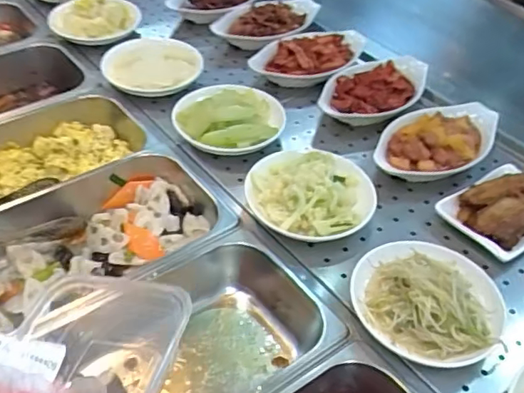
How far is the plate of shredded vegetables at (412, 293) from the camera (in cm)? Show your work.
Edges: (352, 305), (505, 305)
True size ≈ 15.1 cm
Size in the image = 505 − 352 = 153 px
Focal length ≈ 570 px
Depth = focal length × true size / size in the image = 570 × 15.1 / 153 = 56.3 cm
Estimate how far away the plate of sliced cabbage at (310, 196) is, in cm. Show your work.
Edges: (243, 195), (377, 196)
True size ≈ 15.3 cm
Size in the image = √((377 − 243)² + (196 − 195)²) = 134 px
Depth = focal length × true size / size in the image = 570 × 15.3 / 134 = 65.1 cm
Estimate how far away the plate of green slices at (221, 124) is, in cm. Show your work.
Edges: (171, 119), (286, 119)
True size ≈ 15.3 cm
Size in the image = 286 − 171 = 115 px
Depth = focal length × true size / size in the image = 570 × 15.3 / 115 = 75.8 cm
